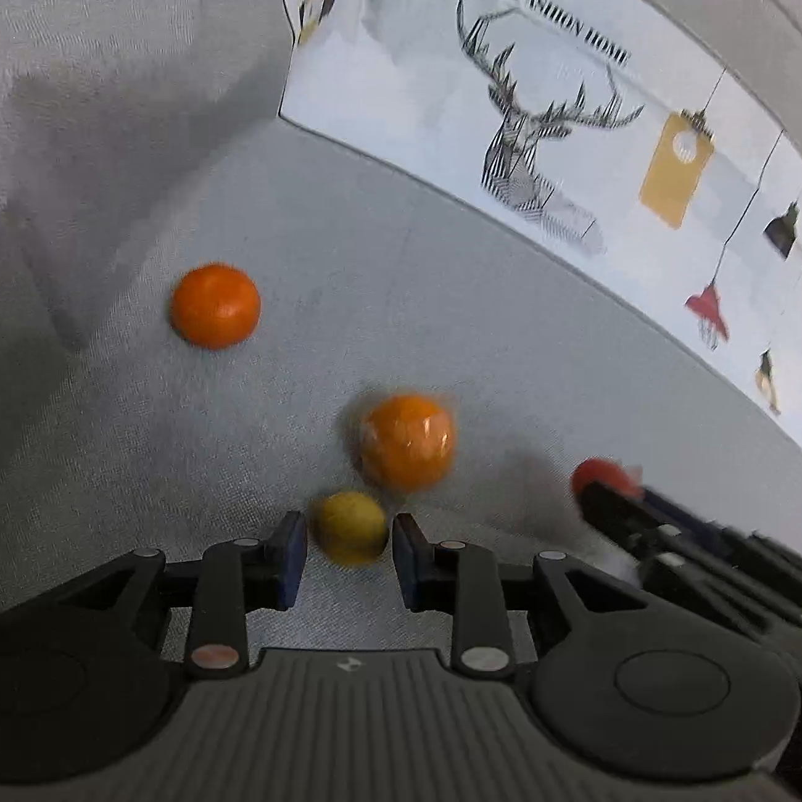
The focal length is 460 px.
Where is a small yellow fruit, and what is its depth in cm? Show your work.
Position in the image: (351, 522)
Endpoints: (351, 491), (351, 566)
Size in pixels = 566 - 491 = 75 px
Physical size: about 2.8 cm
Depth = focal length * physical size / size in pixels = 460 * 2.8 / 75 = 17.2 cm
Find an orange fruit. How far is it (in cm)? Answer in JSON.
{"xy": [213, 301], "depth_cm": 17.5}
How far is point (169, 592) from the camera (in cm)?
8.8
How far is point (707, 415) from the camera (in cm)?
30.8
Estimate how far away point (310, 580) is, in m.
0.168
